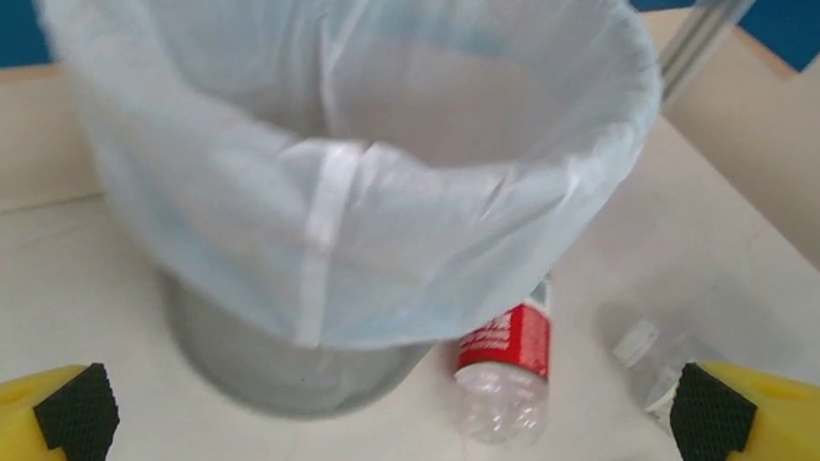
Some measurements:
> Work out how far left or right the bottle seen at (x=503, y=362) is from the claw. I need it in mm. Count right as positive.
81
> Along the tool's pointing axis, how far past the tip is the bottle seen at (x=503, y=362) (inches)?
9.1
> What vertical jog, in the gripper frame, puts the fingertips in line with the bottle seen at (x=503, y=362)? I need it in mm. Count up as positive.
-210
